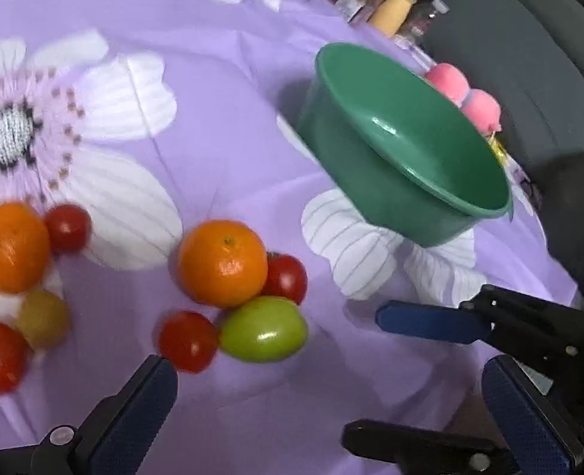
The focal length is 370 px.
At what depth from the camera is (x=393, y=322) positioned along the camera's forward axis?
0.591 ft

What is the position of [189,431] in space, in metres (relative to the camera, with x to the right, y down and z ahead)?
(-0.048, 0.084, 0.142)

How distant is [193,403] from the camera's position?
15.2 centimetres

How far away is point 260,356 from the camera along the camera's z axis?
0.543 ft

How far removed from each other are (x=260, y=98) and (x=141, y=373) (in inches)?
8.95

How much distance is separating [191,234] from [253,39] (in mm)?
274

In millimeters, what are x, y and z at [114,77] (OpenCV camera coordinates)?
(-123, -109, 214)

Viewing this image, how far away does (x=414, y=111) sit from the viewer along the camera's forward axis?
0.366 meters

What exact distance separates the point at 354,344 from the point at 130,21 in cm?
36.0

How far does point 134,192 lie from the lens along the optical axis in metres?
0.203

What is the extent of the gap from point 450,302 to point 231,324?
7.43 inches

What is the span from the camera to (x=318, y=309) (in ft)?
0.693

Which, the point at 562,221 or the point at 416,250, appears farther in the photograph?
the point at 562,221

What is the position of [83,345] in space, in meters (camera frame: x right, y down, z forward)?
(-0.099, 0.049, 0.147)

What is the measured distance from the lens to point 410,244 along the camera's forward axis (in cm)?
24.7

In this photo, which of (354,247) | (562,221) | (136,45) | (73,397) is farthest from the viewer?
(562,221)

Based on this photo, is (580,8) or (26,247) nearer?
(26,247)

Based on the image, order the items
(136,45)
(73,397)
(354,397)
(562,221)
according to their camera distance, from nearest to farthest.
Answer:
(73,397)
(354,397)
(136,45)
(562,221)

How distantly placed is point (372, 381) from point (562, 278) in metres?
0.600

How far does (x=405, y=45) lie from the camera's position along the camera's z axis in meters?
0.750

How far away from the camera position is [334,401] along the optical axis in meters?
0.169

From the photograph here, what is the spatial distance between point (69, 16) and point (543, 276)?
714mm
